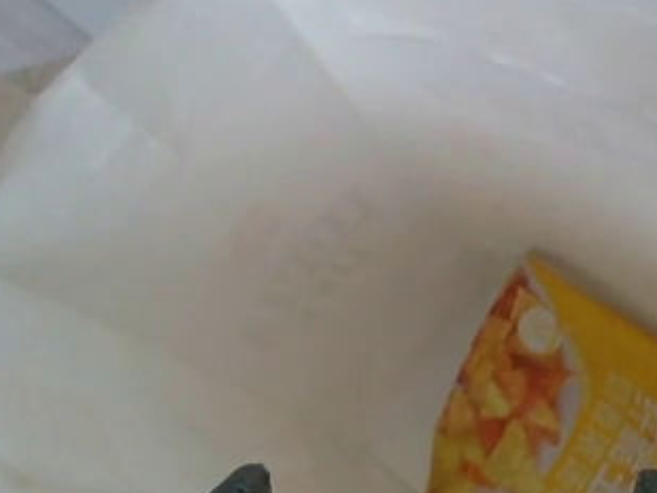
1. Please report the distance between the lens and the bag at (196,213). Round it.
It's roughly 27 cm from the lens.
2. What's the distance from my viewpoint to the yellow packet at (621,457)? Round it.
I'd say 33 cm.
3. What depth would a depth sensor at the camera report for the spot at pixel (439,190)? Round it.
Around 35 cm.
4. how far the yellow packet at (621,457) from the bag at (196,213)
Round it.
Just about 19 cm.
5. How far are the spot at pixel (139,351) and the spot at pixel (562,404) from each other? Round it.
Roughly 18 cm in a straight line.
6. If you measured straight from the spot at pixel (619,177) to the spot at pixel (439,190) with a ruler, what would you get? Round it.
That's roughly 11 cm.
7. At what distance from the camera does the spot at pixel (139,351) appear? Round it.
Depth: 27 cm.
